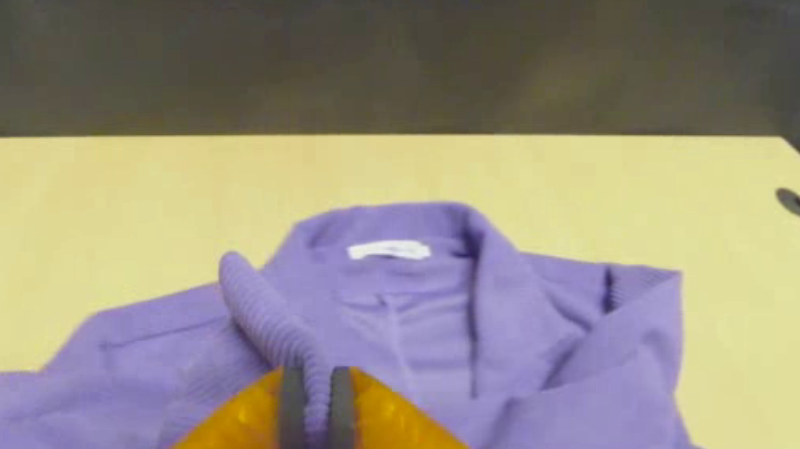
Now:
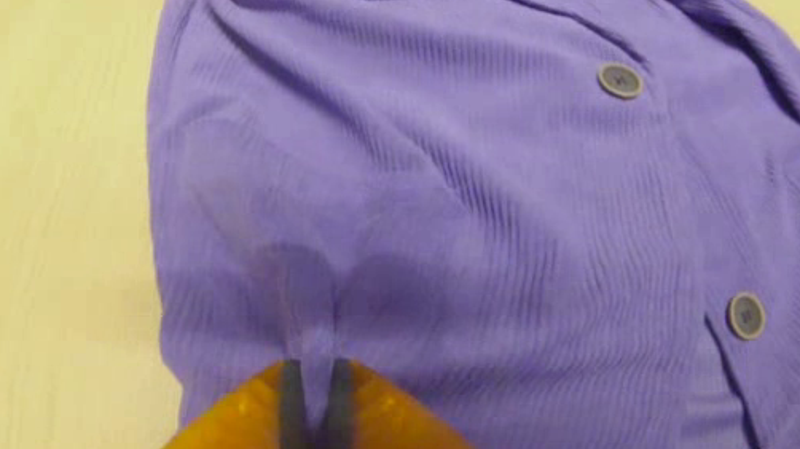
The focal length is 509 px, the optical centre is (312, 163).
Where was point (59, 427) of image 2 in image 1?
out of view
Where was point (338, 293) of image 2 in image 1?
out of view
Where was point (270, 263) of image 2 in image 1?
out of view
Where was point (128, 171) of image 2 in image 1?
out of view
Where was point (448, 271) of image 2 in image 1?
out of view
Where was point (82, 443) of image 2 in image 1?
out of view
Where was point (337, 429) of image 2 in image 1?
on the gripper
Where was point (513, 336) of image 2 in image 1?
out of view
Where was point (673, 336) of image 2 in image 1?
out of view
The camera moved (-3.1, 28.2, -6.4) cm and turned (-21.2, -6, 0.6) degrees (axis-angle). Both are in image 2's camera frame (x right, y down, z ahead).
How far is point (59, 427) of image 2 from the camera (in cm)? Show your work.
Same point in image 1: out of view, so can't triangulate
Depth by eye: about 14.3 cm
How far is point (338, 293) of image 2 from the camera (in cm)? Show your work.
Same point in image 1: out of view, so can't triangulate
Depth by eye: about 16.1 cm
